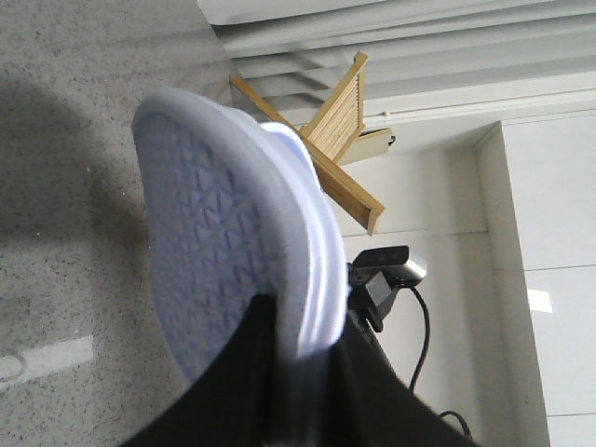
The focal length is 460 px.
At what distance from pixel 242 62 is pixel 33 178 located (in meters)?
0.756

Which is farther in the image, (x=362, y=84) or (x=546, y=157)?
(x=546, y=157)

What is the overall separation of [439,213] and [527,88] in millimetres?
623

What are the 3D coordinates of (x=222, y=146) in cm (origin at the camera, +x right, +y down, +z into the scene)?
(-2.0, -1.5, 11.9)

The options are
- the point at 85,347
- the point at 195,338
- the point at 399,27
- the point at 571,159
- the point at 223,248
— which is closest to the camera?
the point at 223,248

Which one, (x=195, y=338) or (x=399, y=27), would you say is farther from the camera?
(x=399, y=27)

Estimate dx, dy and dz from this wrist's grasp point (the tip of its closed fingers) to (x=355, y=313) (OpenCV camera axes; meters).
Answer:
(0.046, 0.055, 0.258)

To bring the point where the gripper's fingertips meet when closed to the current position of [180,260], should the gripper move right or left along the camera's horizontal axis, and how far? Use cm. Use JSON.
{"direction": "left", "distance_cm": 4.4}

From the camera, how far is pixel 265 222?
10.5 cm

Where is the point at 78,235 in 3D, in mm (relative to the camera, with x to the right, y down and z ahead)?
(-175, 24, 369)

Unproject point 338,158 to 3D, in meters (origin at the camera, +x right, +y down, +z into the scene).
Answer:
(0.113, -0.131, 1.296)

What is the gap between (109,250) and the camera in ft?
1.353

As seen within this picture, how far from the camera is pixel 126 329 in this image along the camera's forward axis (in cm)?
42.9

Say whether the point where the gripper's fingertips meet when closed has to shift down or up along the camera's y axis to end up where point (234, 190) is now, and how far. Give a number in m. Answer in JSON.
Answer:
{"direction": "up", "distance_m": 0.037}

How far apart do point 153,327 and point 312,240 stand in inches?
17.06

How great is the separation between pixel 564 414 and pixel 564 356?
0.165 metres

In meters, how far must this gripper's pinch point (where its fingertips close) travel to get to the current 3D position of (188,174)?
0.063

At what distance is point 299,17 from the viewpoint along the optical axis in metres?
0.882

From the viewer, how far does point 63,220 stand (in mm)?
351

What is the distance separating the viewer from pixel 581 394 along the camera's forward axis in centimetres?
133.4

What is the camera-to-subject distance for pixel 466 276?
171.3 cm

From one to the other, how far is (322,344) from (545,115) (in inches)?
62.01

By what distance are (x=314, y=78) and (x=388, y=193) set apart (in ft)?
2.655

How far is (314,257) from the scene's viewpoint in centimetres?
9.6

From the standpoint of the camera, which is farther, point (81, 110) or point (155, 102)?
point (81, 110)

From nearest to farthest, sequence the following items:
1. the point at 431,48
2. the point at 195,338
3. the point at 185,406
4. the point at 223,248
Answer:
the point at 185,406 < the point at 223,248 < the point at 195,338 < the point at 431,48

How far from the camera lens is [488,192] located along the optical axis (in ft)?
5.374
